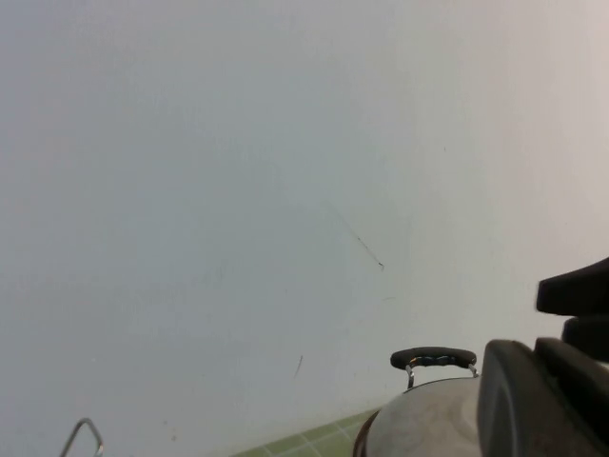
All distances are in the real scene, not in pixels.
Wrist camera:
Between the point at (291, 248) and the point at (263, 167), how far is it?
0.093 meters
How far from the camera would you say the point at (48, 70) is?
0.440 meters
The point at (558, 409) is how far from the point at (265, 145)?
0.477 meters
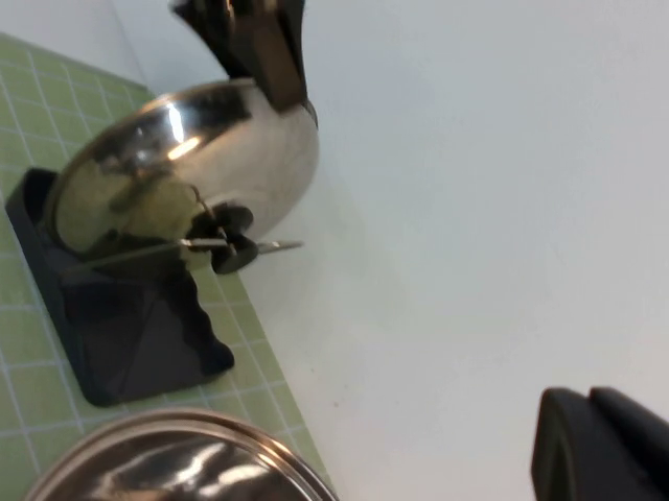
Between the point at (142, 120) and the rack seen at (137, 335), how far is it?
0.205 meters
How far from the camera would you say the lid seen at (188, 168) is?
0.407 meters
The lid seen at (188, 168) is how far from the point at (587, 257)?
0.291 meters
